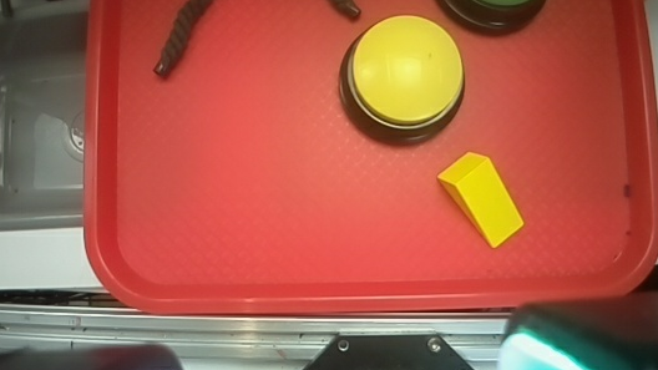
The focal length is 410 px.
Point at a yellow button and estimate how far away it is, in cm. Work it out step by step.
Pixel: (406, 74)
Edges: (350, 69), (462, 69)
Size in pixels = 462 − 350 = 112 px
Real size ≈ 7.2 cm
Distance = focal length × real size ÷ size in pixels = 410 × 7.2 ÷ 112 = 26.4 cm
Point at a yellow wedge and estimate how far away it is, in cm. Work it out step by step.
Pixel: (482, 199)
Edges: (457, 161), (514, 233)
Size in pixels = √((514 − 457)² + (233 − 161)²) = 92 px
Real size ≈ 6.5 cm
Distance = focal length × real size ÷ size in pixels = 410 × 6.5 ÷ 92 = 29.0 cm
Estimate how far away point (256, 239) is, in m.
0.291
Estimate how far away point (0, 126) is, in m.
0.296
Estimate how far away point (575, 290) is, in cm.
28.0
